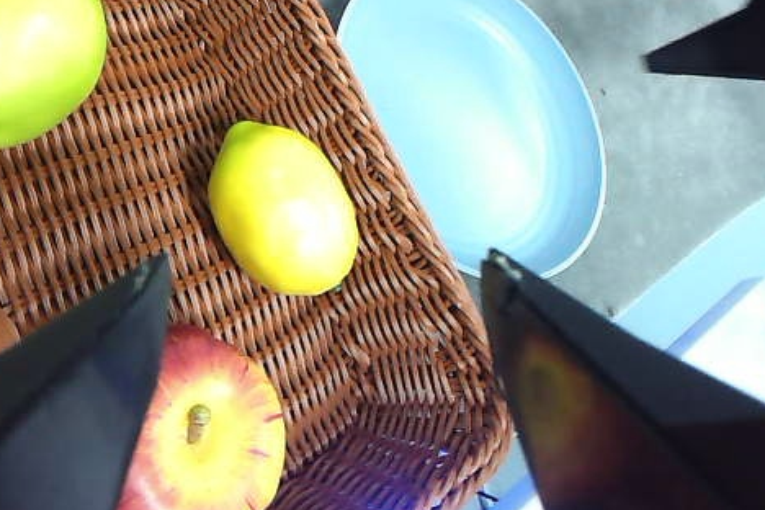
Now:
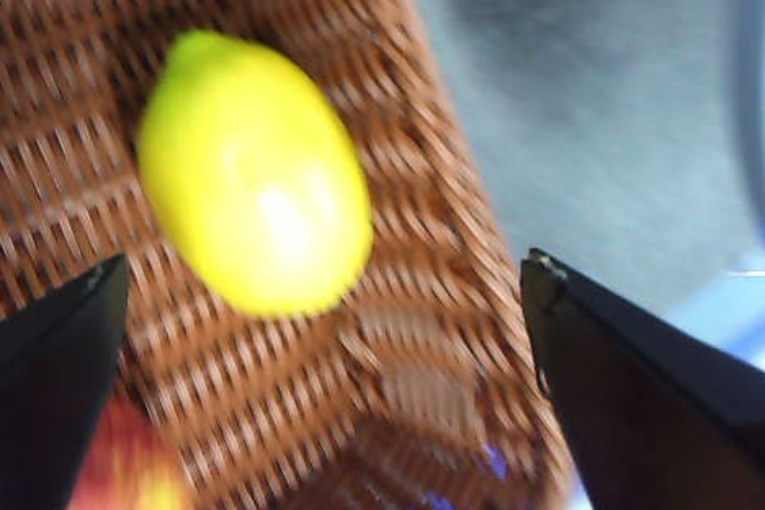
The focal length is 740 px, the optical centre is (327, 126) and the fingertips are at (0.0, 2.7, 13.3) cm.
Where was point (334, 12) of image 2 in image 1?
[320, 111]
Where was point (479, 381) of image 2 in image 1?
[439, 346]
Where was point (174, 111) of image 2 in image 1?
[238, 159]
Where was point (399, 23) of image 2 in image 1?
[363, 111]
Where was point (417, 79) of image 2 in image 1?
[378, 143]
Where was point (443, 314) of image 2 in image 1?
[411, 303]
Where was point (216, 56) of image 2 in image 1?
[259, 129]
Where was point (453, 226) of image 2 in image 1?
[411, 234]
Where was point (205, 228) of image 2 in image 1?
[260, 230]
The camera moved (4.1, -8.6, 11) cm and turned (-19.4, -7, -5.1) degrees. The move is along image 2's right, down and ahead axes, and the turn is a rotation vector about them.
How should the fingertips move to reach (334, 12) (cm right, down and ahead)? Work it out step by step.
In image 1: (320, 111)
Lens distortion: small
Without the rotation = (320, 111) rotated by (19.4, 7, 5.1) degrees = (427, -149)
Disparity in y = -149 - 12 = -161 px
Pixels from centre = -149 - 126 = -275 px
Depth = (focal length × move down - pixels from centre × move ahead) / disparity = (740 × (-8.6) - (-275) × 11) / (-161) = (-6364 - (-3025)) / (-161) = -3339 / (-161) = 20.7 cm
Right of the camera = (x - centre x) × depth / focal length = (334 - 327) × 20.7 / 740 = 0.2 cm
Down from the camera = (y - centre y) × depth / focal length = (12 - 126) × 20.7 / 740 = -3.2 cm
From the fingertips = (right, down, depth) - fingertips = (0.2, -3.2, 20.7) - (0.0, 2.7, 13.3) = (0.2, -5.9, 7.4) cm
Would the fingertips close on that exact spot? no
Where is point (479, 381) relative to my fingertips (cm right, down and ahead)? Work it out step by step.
In image 1: (439, 346)
Lens distortion: small
Without the rotation = (439, 346) rotated by (19.4, 7, 5.1) degrees = (519, 104)
Disparity in y = 104 - 381 = -277 px
Pixels from centre = 104 - 126 = -22 px
Depth = (focal length × move down - pixels from centre × move ahead) / disparity = (740 × (-8.6) - (-22) × 11) / (-277) = (-6364 - (-242)) / (-277) = -6122 / (-277) = 22.1 cm
Right of the camera = (x - centre x) × depth / focal length = (479 - 327) × 22.1 / 740 = 4.5 cm
Down from the camera = (y - centre y) × depth / focal length = (381 - 126) × 22.1 / 740 = 7.6 cm
From the fingertips = (right, down, depth) - fingertips = (4.5, 7.6, 22.1) - (0.0, 2.7, 13.3) = (4.5, 4.9, 8.8) cm
Would the fingertips close on that exact spot? no
